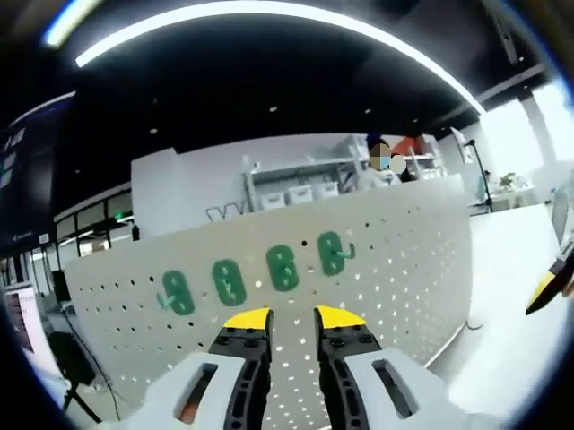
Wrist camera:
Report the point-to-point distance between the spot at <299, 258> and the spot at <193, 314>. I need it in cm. It comes to 11.8 centimetres.
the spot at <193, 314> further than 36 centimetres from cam no
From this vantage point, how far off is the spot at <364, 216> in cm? I'd say 20.1 centimetres.
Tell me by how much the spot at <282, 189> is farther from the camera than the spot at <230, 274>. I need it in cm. Looks like 257.9 centimetres.
